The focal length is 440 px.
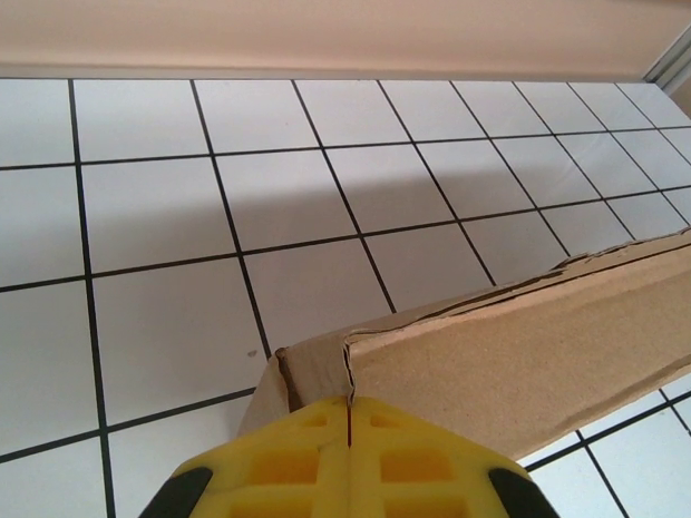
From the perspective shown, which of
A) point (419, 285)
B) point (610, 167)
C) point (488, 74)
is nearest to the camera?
point (419, 285)

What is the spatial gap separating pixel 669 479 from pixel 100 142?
19.45 inches

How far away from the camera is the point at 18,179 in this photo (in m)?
0.306

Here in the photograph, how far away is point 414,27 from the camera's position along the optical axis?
1.614 ft

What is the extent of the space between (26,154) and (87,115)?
0.192 feet

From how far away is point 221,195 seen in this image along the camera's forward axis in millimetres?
346

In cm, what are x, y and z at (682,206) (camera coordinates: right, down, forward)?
(39.5, -6.1, 51.8)

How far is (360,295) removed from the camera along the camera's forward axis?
331mm

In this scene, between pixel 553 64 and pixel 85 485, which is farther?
pixel 553 64

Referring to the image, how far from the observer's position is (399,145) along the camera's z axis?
438 millimetres

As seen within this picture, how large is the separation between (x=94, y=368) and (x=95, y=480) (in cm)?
6.2

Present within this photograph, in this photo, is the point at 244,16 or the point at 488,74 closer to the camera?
the point at 244,16

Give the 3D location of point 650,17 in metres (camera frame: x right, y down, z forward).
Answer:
(0.426, -0.338, 0.619)

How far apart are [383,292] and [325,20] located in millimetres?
295

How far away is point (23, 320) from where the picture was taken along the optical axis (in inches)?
10.13

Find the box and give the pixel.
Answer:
[519,348]

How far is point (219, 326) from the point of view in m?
0.288

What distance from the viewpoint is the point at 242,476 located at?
0.063 m
